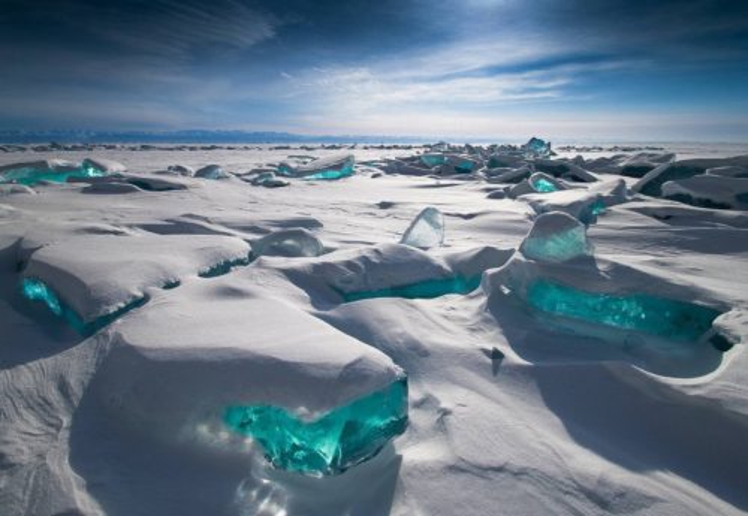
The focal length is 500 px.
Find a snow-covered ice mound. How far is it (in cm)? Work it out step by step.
Pixel: (252, 377)
Endpoints: (108, 338), (404, 413)
Size in the image = sqrt((404 - 108)^2 + (413 - 338)^2) = 305 px
Real size: about 87.1 cm
Distance = focal length * real size / size in the image = 500 * 87.1 / 305 = 142.8 cm
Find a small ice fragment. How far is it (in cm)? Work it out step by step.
Pixel: (555, 238)
Endpoints: (522, 241), (585, 237)
Size in the image = sqrt((585 - 522)^2 + (241 - 237)^2) = 63 px
Real size: about 29.9 cm
Distance = focal length * real size / size in the image = 500 * 29.9 / 63 = 237.3 cm
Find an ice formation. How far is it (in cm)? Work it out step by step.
Pixel: (129, 262)
Endpoints: (24, 277), (249, 247)
Size in the image = sqrt((249 - 24)^2 + (277 - 247)^2) = 227 px
Real size: about 96.1 cm
Distance = focal length * real size / size in the image = 500 * 96.1 / 227 = 211.7 cm
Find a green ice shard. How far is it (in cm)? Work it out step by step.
Pixel: (624, 310)
Endpoints: (527, 293), (711, 325)
Size in the image = sqrt((711 - 527)^2 + (325 - 293)^2) = 187 px
Real size: about 78.8 cm
Distance = focal length * real size / size in the image = 500 * 78.8 / 187 = 210.7 cm
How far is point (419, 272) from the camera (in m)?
2.430
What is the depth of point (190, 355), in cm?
146.8
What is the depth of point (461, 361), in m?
1.787
